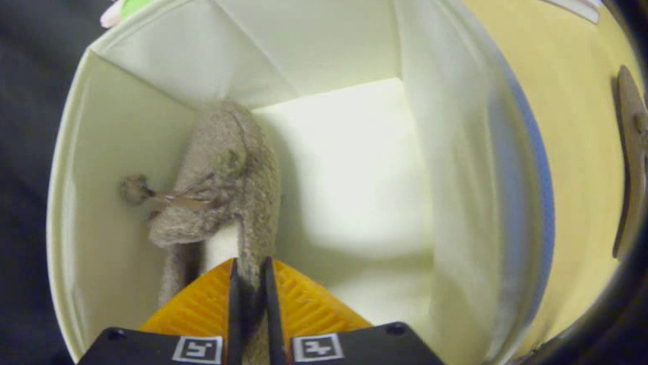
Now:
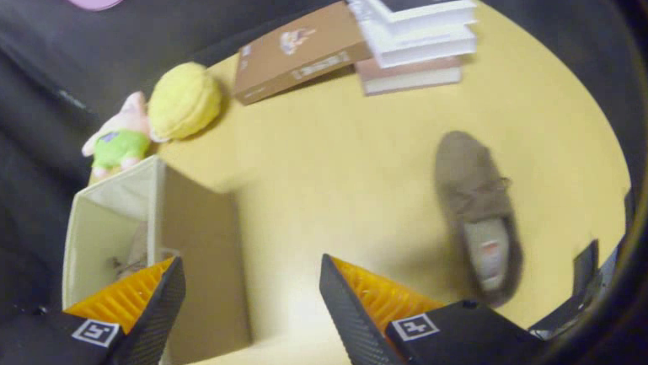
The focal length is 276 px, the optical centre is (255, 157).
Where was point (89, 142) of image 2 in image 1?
[115, 6]
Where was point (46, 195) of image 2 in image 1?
[46, 101]
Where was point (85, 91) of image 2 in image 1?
out of view
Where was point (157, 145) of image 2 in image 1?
hidden
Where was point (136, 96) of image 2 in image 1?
out of view
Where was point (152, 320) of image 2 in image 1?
on the gripper
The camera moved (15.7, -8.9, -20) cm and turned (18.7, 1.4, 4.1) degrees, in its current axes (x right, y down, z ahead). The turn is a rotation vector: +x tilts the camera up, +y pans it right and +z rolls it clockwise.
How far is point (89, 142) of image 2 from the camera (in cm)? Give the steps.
Same point in image 1: (115, 6)
Lens distortion: too large to triangulate
Depth ≈ 60.7 cm
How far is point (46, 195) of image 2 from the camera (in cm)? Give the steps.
Same point in image 1: (46, 101)
Lens distortion: too large to triangulate
Depth ≈ 70.3 cm
